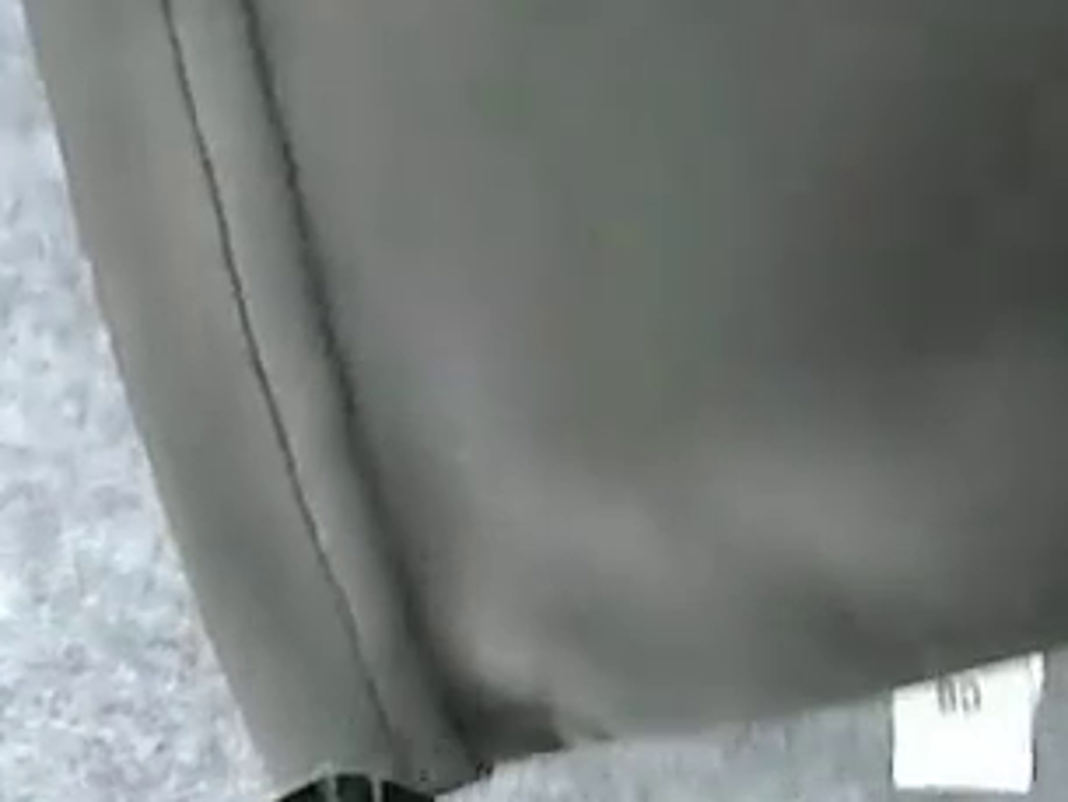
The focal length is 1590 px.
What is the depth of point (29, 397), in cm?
15.7
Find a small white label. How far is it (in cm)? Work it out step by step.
Position in the image: (964, 726)
Edge pixels: (891, 723), (1034, 723)
Span in pixels = 1034 − 891 = 143 px
True span ≈ 1.7 cm
Depth = focal length × true span / span in pixels = 1590 × 1.7 / 143 = 18.9 cm
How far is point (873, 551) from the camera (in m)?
0.172
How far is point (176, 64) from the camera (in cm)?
14.0
